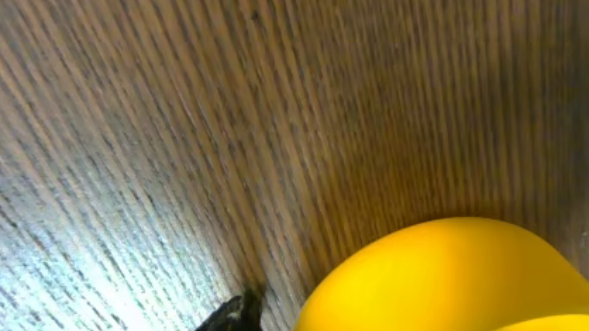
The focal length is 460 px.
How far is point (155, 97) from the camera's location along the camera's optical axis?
79 millimetres

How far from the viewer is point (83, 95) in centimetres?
7.7

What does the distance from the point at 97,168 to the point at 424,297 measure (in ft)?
0.194

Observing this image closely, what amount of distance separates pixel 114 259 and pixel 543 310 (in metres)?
0.076

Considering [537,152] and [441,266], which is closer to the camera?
[441,266]

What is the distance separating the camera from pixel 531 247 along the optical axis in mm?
78

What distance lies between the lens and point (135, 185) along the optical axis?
8.6 centimetres

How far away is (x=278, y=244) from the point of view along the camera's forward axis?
0.312ft

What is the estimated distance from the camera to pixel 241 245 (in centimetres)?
9.4

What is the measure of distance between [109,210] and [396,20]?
6.2cm

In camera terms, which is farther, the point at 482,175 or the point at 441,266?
the point at 482,175

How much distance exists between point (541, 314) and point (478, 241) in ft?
0.057

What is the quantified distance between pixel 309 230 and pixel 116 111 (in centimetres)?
4.2

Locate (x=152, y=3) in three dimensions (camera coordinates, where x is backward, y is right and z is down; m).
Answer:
(-0.072, -0.021, -0.025)

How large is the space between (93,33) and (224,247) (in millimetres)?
45

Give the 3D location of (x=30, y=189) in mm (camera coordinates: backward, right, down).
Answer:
(-84, -45, 4)

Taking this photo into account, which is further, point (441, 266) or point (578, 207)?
point (578, 207)

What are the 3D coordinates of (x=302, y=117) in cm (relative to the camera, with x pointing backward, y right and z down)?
(-8.3, 0.2, -0.9)

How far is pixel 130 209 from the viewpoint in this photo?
87mm

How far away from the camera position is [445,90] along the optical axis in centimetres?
8.4

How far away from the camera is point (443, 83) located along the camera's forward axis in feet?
0.275
